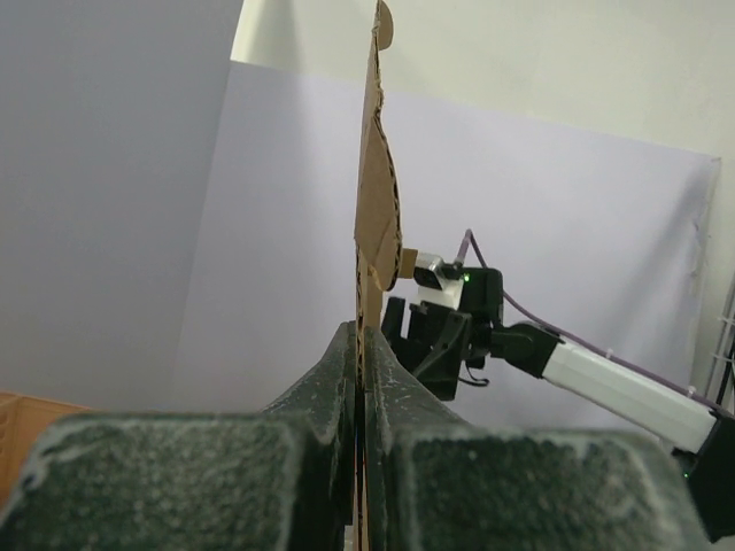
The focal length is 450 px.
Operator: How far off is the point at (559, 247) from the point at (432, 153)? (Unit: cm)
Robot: about 31 cm
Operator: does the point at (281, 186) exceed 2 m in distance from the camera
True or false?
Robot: false
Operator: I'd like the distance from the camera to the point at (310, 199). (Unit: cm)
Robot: about 92 cm
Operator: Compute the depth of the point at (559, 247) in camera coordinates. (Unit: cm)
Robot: about 88 cm
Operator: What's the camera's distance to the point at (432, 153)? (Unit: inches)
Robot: about 35 in
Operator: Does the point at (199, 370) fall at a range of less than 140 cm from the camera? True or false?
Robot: true
